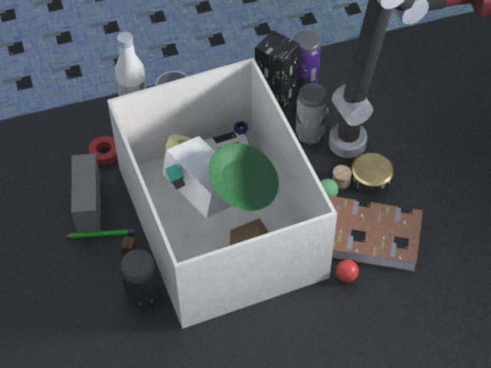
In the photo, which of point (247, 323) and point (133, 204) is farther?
point (133, 204)

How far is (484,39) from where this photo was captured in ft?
7.553

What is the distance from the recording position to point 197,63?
126.02 inches

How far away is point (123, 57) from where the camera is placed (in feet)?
6.623

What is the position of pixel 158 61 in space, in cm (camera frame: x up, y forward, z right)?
(39.2, 320.6, -27.9)

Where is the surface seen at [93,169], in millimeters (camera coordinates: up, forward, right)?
(28, 1994, -303)

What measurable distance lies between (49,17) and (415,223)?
179.4cm

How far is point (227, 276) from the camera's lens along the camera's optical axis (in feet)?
5.840

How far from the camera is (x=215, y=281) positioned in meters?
1.779

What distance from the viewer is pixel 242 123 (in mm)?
2058

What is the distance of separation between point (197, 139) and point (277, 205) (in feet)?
0.734

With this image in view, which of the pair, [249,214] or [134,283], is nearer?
[134,283]

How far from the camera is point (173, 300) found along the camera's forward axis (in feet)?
6.161

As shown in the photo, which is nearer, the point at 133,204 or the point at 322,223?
the point at 322,223

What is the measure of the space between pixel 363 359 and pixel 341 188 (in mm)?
385

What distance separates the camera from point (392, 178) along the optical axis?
2071 mm

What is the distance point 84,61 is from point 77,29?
0.148 m
